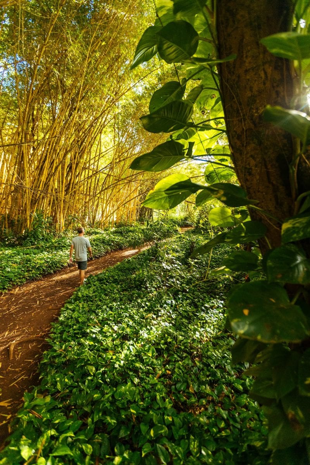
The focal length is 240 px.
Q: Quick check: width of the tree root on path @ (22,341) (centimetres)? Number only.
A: 7.5
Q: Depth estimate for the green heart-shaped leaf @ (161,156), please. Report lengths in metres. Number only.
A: 1.381
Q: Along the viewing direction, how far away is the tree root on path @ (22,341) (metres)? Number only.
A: 3.838
